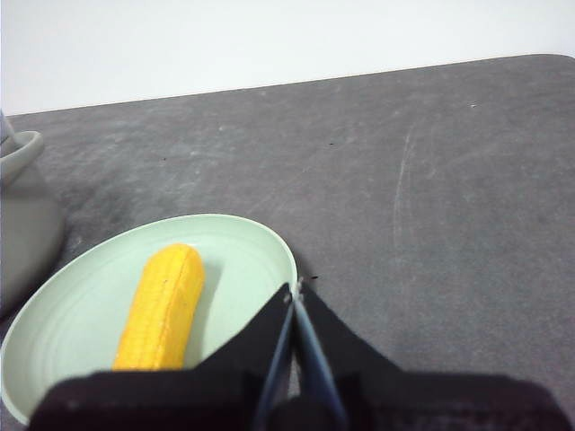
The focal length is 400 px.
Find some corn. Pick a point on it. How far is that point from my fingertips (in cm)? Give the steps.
Where the fingertips would meet: pixel (294, 292), depth ~ 13.4 cm
Corn: pixel (158, 327), depth ~ 24.0 cm
Forward = object depth - fingertip depth = 24.0 - 13.4 = 10.6 cm
Right of the fingertips ~ -8.0 cm
Down from the fingertips ~ 4.1 cm
Total distance = sqrt(forward**2 + right**2 + down**2) = sqrt(10.6**2 + (-8.0)**2 + 4.1**2) = 13.9 cm
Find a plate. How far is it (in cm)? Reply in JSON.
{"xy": [63, 337], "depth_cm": 28.9}
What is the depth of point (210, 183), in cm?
46.6
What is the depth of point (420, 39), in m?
0.689
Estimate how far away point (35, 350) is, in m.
0.274
